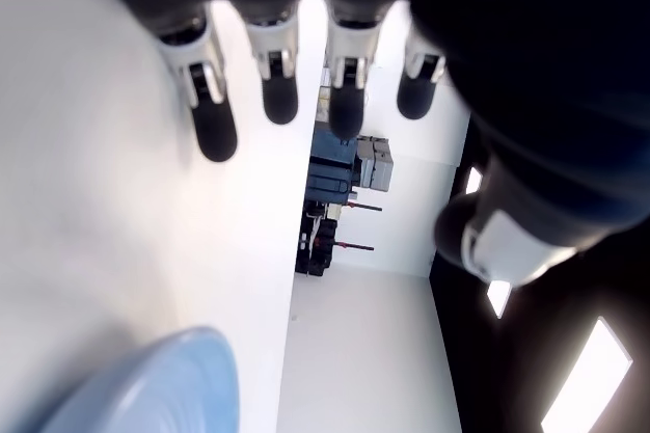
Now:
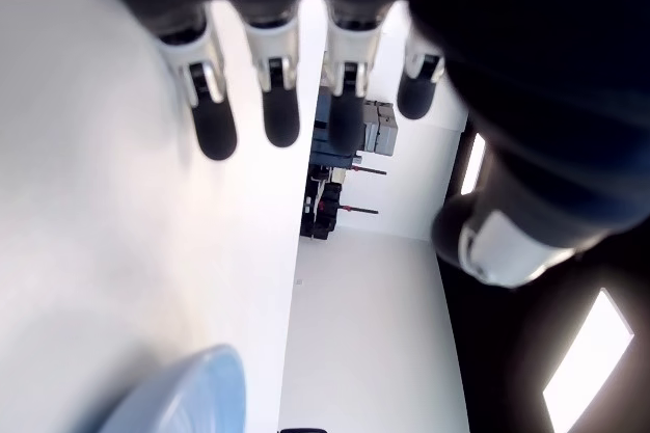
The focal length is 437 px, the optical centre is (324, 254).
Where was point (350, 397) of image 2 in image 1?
[347, 432]
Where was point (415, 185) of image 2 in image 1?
[411, 221]
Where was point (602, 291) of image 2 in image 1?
[600, 319]
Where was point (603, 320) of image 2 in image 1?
[601, 347]
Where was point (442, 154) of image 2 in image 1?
[438, 189]
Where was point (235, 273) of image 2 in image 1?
[228, 278]
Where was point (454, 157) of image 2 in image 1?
[449, 192]
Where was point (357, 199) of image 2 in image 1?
[353, 236]
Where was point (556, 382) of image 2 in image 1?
[554, 412]
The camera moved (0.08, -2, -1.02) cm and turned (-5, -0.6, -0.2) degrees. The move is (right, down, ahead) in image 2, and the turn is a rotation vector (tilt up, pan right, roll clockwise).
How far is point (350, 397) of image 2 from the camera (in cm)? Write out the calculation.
Match in image 1: (347, 432)
Lens distortion: too large to triangulate
Depth by eye: about 361.8 cm
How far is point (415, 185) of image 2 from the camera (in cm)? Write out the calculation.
Match in image 1: (411, 221)
Lens distortion: small
Without the rotation = (411, 221) rotated by (5, 0.6, 0.2) degrees = (417, 182)
Disparity in y = 182 - 185 = -3 px, too small to triangulate
Depth by eye: about 523.1 cm
